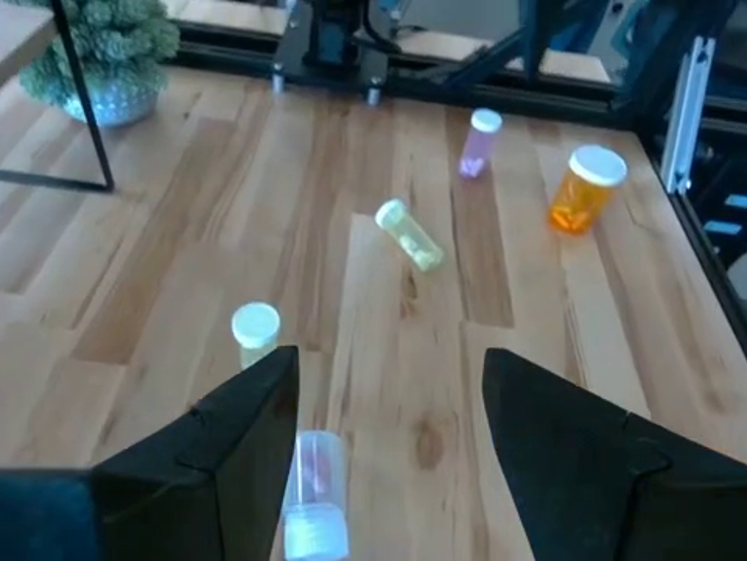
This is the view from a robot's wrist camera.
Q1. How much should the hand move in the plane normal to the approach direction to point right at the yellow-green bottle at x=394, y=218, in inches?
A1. It's 0.8 inches right and 1.4 inches down.

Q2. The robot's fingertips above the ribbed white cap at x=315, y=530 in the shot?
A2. Yes.

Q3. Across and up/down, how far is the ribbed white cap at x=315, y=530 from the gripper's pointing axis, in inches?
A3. The gripper should go 1.2 inches left and 5.8 inches down.

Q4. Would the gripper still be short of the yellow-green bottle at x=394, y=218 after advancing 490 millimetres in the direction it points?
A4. no

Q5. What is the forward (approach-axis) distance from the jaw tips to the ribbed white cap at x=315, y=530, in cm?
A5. I'd say 9.8 centimetres.

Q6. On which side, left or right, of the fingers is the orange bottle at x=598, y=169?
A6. Right, that's it.

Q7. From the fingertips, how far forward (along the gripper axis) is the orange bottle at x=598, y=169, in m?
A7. About 0.327 metres, forward only.

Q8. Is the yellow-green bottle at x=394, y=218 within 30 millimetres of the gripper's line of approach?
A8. no

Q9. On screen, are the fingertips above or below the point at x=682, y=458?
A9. In the photo, the fingertips are above the point at x=682, y=458.

